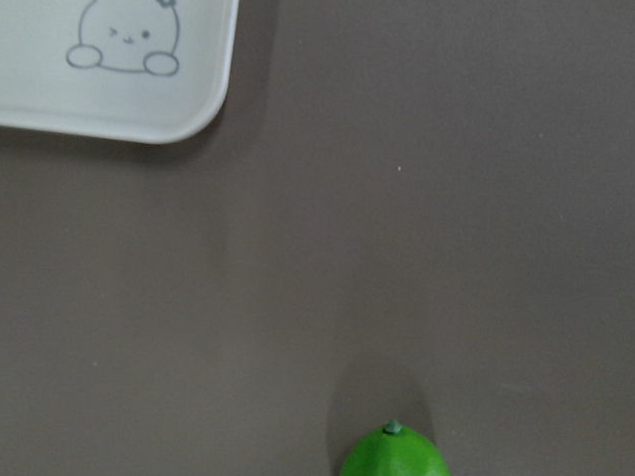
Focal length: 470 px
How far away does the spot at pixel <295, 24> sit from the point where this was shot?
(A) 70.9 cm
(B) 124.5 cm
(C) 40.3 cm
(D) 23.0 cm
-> D
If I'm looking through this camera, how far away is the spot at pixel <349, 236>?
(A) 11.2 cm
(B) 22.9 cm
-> B
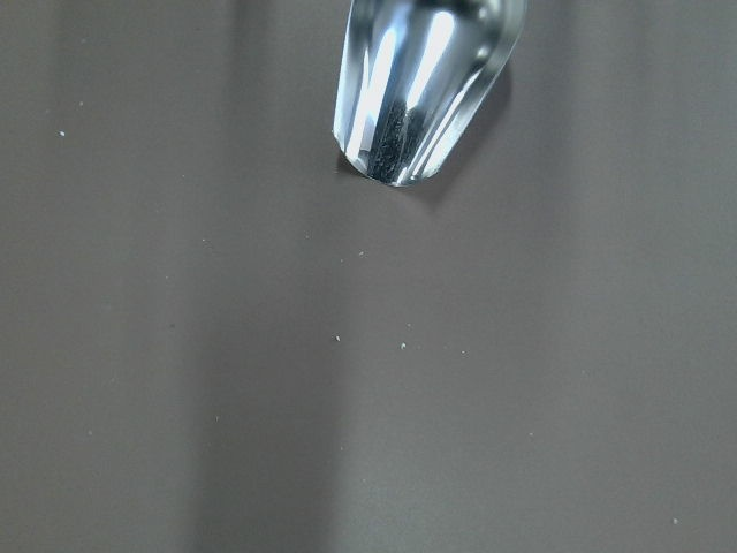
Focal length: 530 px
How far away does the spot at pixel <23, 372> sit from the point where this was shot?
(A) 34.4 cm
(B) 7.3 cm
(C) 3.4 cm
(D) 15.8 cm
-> A
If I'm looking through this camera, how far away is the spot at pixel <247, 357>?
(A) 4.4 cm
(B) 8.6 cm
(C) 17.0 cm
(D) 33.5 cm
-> D
